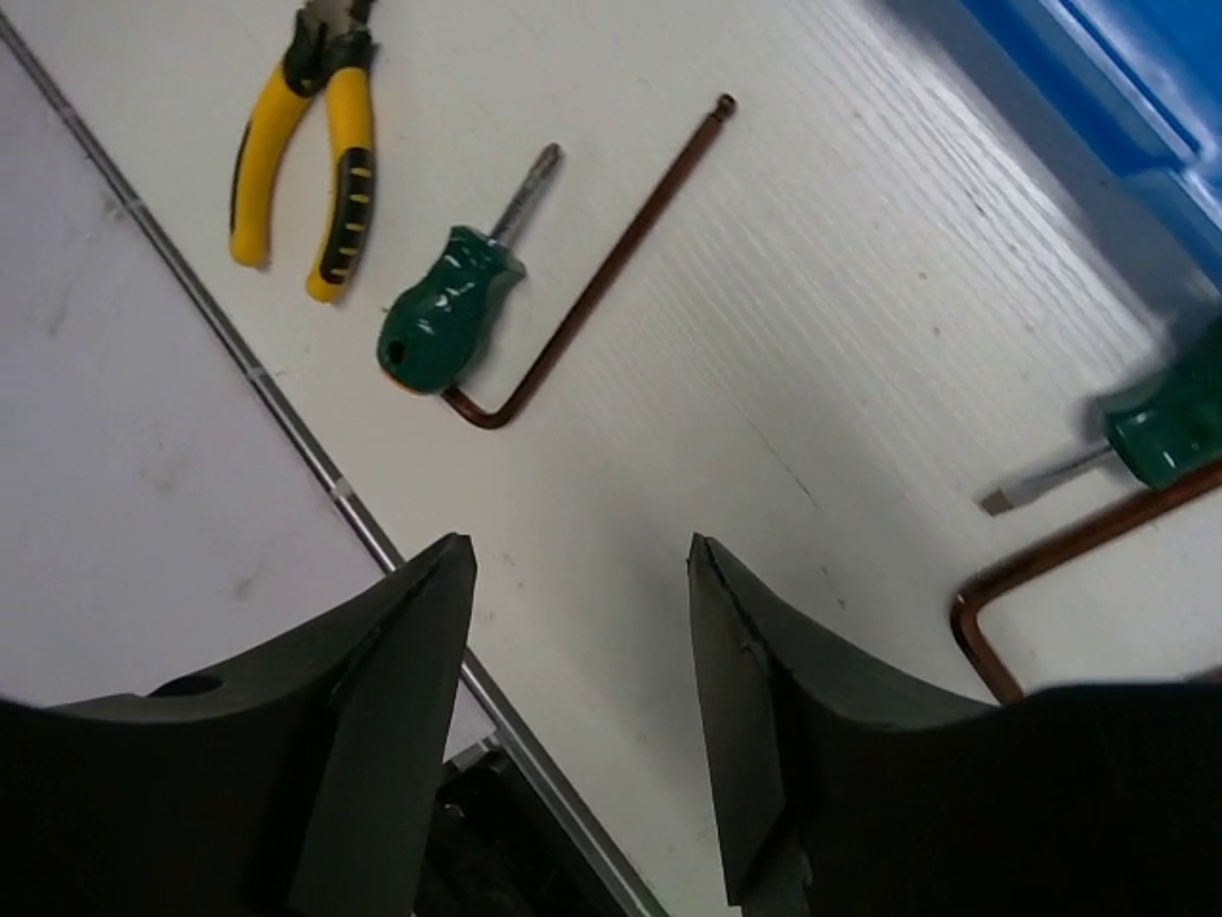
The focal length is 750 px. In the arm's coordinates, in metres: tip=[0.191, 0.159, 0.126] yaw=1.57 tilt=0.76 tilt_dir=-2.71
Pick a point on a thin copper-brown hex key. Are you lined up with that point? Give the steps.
Thin copper-brown hex key: pixel (690, 157)
Spot straight below the gripper: (720, 451)
Offset right in the picture ≈ -0.012 m
Offset up in the picture ≈ 0.094 m
Picture right, in the arm's axes = (cos(yaw), sin(yaw)) = (cos(1.57), sin(1.57)) = (0.001, 1.000)
Picture up, in the arm's axes = (-sin(yaw), cos(yaw)) = (-1.000, 0.001)
Move = offset right · picture right + offset up · picture up = -0.012 · (0.001, 1.000) + 0.094 · (-1.000, 0.001) = (-0.094, -0.012) m
Goal = tip + move = (0.191, 0.159) + (-0.094, -0.012) = (0.097, 0.147) m
Length of the move = √((-0.094)² + (-0.012)²) = 0.095 m
Lined up (within 0.02 m)? 0.095 ≥ 0.02, so no
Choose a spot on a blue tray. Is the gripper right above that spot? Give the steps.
Blue tray: pixel (1131, 67)
Spot straight below the gripper: (720, 451)
Offset right in the picture ≈ 0.096 m
Offset up in the picture ≈ 0.098 m
Picture right, in the arm's axes = (cos(yaw), sin(yaw)) = (cos(1.57), sin(1.57)) = (0.001, 1.000)
Picture up, in the arm's axes = (-sin(yaw), cos(yaw)) = (-1.000, 0.001)
Move = offset right · picture right + offset up · picture up = 0.096 · (0.001, 1.000) + 0.098 · (-1.000, 0.001) = (-0.098, 0.096) m
Goal = tip + move = (0.191, 0.159) + (-0.098, 0.096) = (0.093, 0.255) m
Length of the move = √((-0.098)² + 0.096²) = 0.137 m
Lined up (within 0.02 m)? 0.137 ≥ 0.02, so no
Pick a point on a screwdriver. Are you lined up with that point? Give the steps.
Screwdriver: pixel (440, 323)
Spot straight below the gripper: (720, 451)
Offset right in the picture ≈ -0.091 m
Offset up in the picture ≈ 0.042 m
Picture right, in the arm's axes = (cos(yaw), sin(yaw)) = (cos(1.57), sin(1.57)) = (0.001, 1.000)
Picture up, in the arm's axes = (-sin(yaw), cos(yaw)) = (-1.000, 0.001)
Move = offset right · picture right + offset up · picture up = -0.091 · (0.001, 1.000) + 0.042 · (-1.000, 0.001) = (-0.042, -0.091) m
Goal = tip + move = (0.191, 0.159) + (-0.042, -0.091) = (0.149, 0.068) m
Length of the move = √((-0.042)² + (-0.091)²) = 0.100 m
Lined up (within 0.02 m)? 0.100 ≥ 0.02, so no
